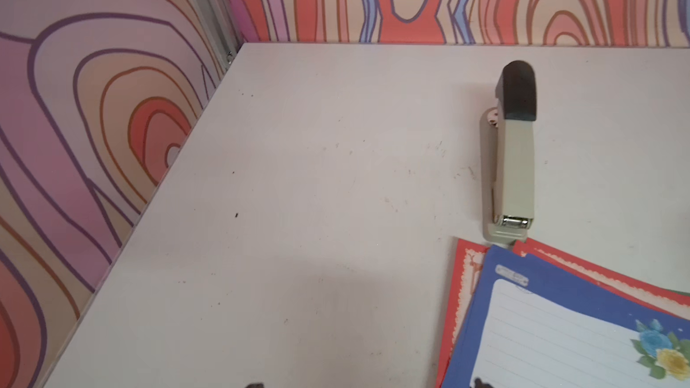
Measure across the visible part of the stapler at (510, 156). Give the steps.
Physical size ~ 15.5 cm
Edges: (508, 245), (513, 61)
Size in the image = sqrt((513 - 508)**2 + (245 - 61)**2) = 184 px
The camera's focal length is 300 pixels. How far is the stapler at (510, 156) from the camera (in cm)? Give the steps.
Depth = focal length * physical size / size in the image = 300 * 15.5 / 184 = 25.3 cm
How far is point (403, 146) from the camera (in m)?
0.307
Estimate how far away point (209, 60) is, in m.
0.426
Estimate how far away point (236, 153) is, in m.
0.318
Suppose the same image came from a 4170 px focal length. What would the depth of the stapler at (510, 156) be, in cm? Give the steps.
Depth = focal length * physical size / size in the image = 4170 * 15.5 / 184 = 351.3 cm
